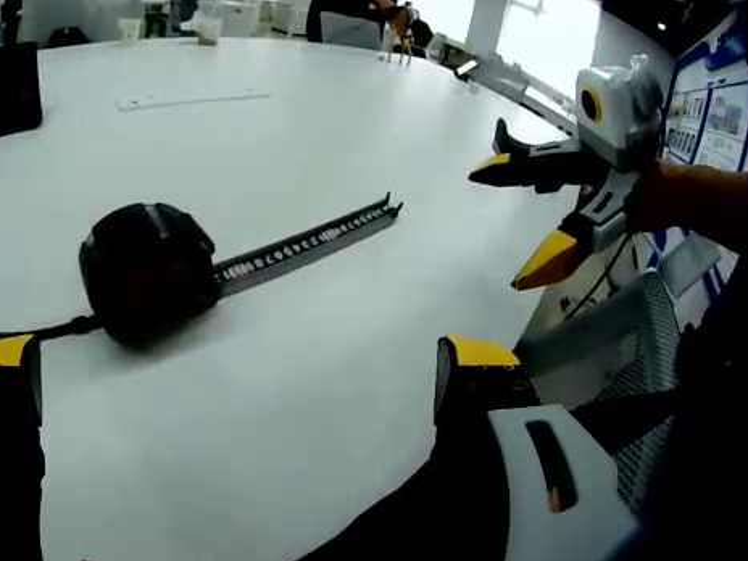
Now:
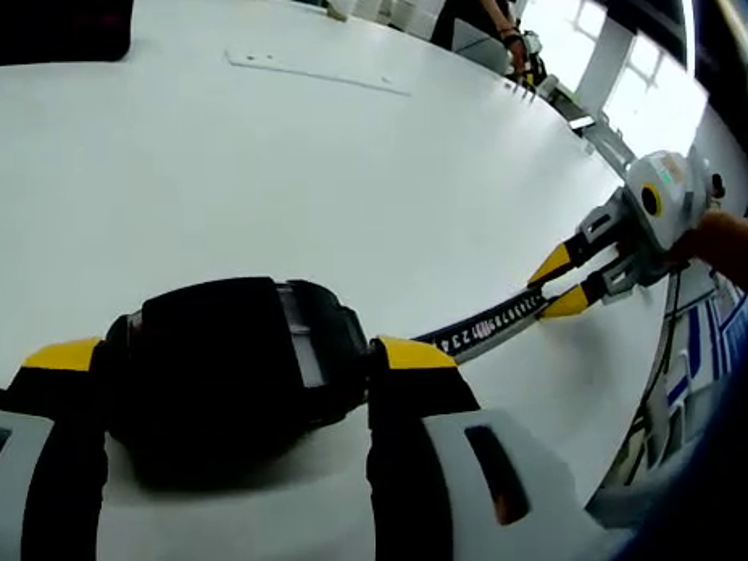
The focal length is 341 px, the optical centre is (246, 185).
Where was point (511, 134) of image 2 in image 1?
[377, 100]
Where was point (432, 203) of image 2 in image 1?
[288, 171]
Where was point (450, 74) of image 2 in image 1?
[317, 65]
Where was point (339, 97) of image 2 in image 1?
[208, 114]
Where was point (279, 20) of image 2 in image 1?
[157, 59]
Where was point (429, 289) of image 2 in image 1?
[287, 224]
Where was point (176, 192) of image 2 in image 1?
[101, 206]
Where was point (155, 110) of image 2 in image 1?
[74, 158]
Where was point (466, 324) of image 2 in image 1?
[312, 233]
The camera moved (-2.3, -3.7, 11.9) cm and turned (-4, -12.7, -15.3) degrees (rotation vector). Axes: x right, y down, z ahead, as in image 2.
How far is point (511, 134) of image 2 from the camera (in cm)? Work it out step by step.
Match in image 1: (377, 100)
Lens distortion: too large to triangulate
Estimated depth ~ 53.9 cm
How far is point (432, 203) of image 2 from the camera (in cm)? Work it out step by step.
Match in image 1: (288, 171)
Lens distortion: too large to triangulate
Estimated depth ~ 28.3 cm
